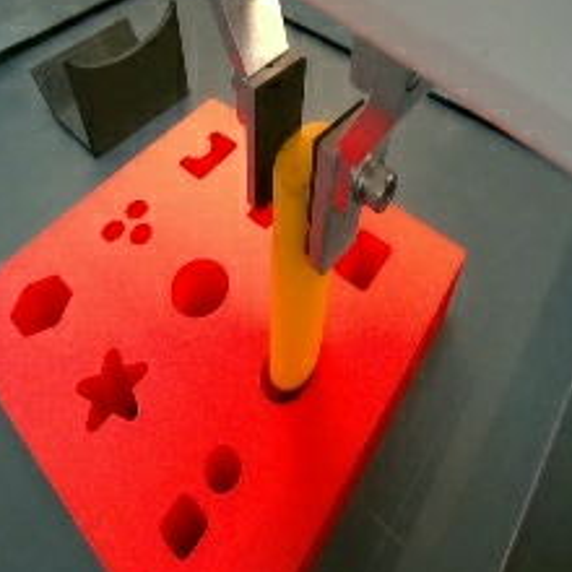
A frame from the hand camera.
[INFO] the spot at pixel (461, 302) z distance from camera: 30.0 cm
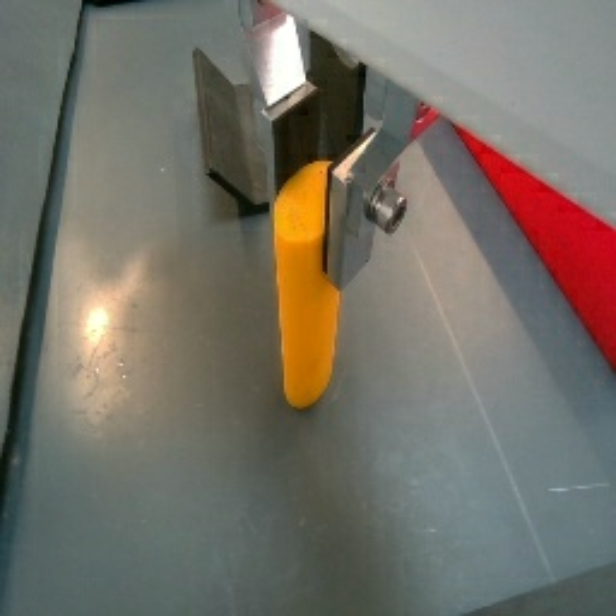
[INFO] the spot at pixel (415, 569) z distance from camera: 17.0 cm
